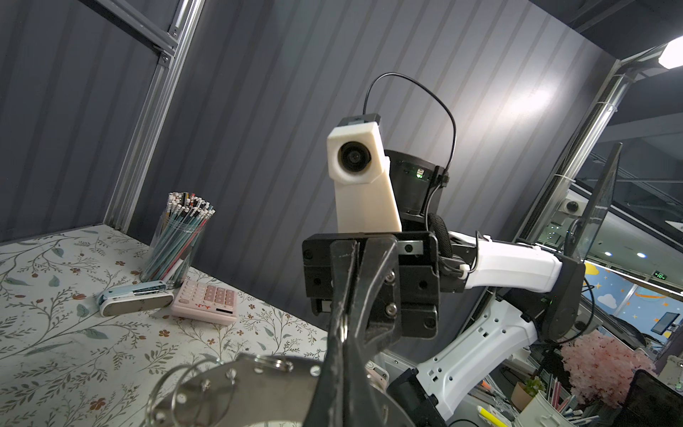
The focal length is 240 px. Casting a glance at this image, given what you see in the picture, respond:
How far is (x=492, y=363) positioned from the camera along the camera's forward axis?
1.228 feet

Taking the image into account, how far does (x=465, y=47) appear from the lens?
598mm

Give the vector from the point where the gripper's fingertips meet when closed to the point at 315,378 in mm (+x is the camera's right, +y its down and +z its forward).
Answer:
(-10, 15, 8)

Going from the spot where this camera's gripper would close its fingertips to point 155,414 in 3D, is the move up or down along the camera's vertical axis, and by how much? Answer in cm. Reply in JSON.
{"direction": "down", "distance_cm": 3.0}

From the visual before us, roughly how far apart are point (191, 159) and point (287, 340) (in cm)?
50.3

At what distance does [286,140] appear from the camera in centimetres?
63.3

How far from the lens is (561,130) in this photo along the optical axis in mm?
627

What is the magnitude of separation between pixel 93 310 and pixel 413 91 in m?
0.778

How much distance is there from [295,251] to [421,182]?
0.505 meters

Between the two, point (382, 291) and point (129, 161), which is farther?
point (129, 161)

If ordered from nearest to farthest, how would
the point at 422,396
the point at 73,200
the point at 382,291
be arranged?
the point at 382,291, the point at 422,396, the point at 73,200

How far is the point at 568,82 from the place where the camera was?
0.610 m

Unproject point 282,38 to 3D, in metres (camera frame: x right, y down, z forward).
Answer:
(-0.148, -0.408, 0.597)

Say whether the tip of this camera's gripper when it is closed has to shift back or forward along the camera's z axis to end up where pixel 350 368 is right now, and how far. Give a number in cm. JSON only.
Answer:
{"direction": "back", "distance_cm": 1.9}

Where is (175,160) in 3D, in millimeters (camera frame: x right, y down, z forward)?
(-447, -133, 642)

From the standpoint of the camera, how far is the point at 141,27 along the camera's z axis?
49.5 cm

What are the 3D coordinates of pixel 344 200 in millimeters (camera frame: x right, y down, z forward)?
(3, -10, 186)

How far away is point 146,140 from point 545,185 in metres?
1.061

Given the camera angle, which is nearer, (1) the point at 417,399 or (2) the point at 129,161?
(1) the point at 417,399

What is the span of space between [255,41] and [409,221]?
0.613m

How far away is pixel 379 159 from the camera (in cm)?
15.7

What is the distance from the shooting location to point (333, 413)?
61 mm

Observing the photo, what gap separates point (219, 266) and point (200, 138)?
0.333 meters

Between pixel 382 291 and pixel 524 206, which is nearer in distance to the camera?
pixel 382 291

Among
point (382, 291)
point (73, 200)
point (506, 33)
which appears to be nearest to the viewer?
point (382, 291)

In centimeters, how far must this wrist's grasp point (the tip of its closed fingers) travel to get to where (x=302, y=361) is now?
3.0

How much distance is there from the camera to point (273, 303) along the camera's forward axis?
700 mm
